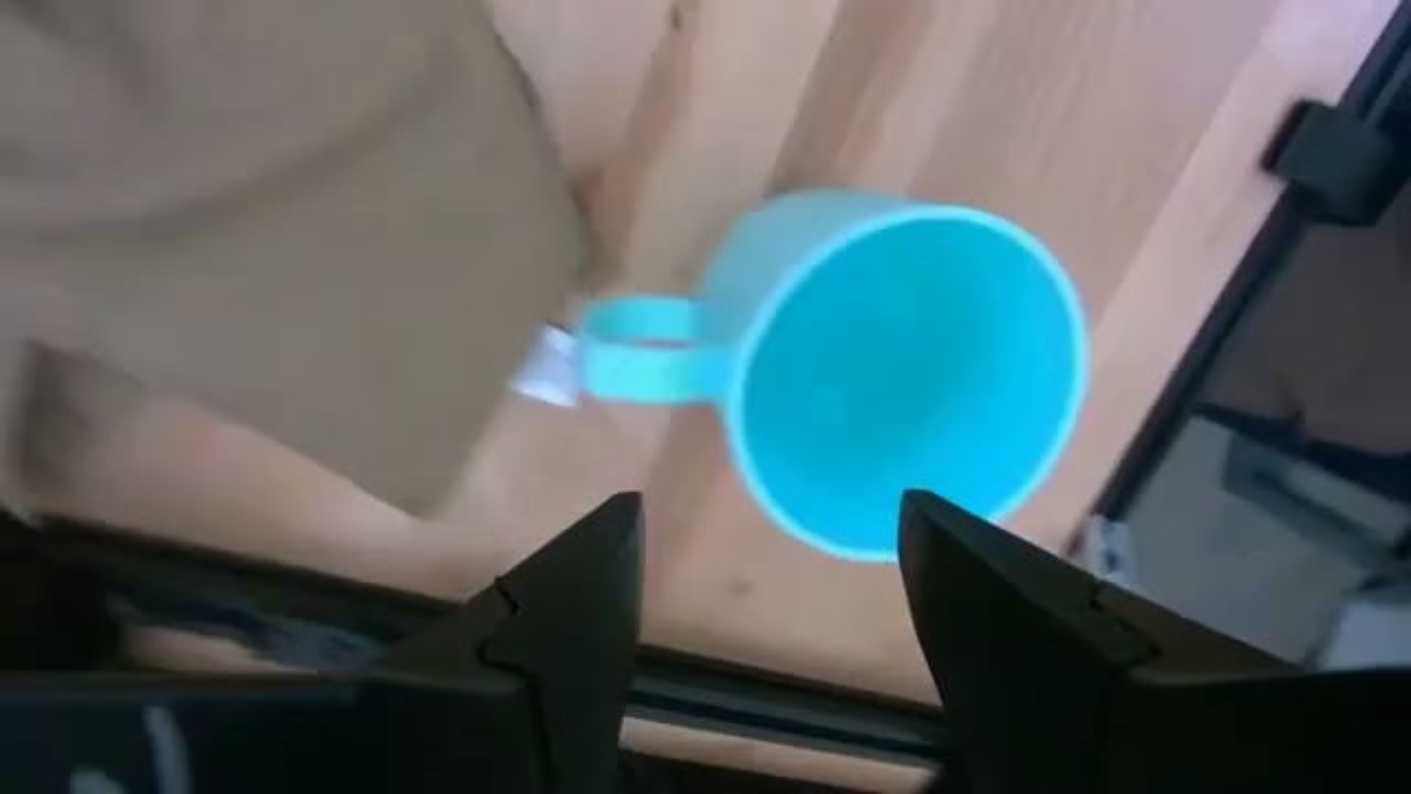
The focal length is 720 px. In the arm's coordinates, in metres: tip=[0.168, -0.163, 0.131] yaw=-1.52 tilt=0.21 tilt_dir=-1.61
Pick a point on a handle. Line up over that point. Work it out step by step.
Handle: pixel (640, 371)
Going straight down, the gripper lands at: (699, 393)
Error right in the picture ≈ -0.014 m
Error up in the picture ≈ 0.007 m
Picture right, in the arm's axes = (cos(yaw), sin(yaw)) = (cos(-1.52), sin(-1.52)) = (0.051, -0.999)
Picture up, in the arm's axes = (-sin(yaw), cos(yaw)) = (0.999, 0.051)
Move = error right × picture right + error up × picture up = -0.014 × (0.051, -0.999) + 0.007 × (0.999, 0.051) = (0.006, 0.014) m
Goal = tip + move = (0.168, -0.163) + (0.006, 0.014) = (0.174, -0.149) m
Distance to move = √(0.006² + 0.014²) = 0.015 m
Already lined up (within 0.02 m)? 0.015 < 0.02, so yes
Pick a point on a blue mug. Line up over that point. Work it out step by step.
Blue mug: pixel (953, 329)
Going straight down, the gripper lands at: (699, 393)
Error right in the picture ≈ 0.079 m
Error up in the picture ≈ 0.003 m
Picture right, in the arm's axes = (cos(yaw), sin(yaw)) = (cos(-1.52), sin(-1.52)) = (0.051, -0.999)
Picture up, in the arm's axes = (-sin(yaw), cos(yaw)) = (0.999, 0.051)
Move = error right × picture right + error up × picture up = 0.079 × (0.051, -0.999) + 0.003 × (0.999, 0.051) = (0.007, -0.079) m
Goal = tip + move = (0.168, -0.163) + (0.007, -0.079) = (0.175, -0.242) m
Distance to move = √(0.007² + (-0.079)²) = 0.079 m
Already lined up (within 0.02 m)? 0.079 ≥ 0.02, so no
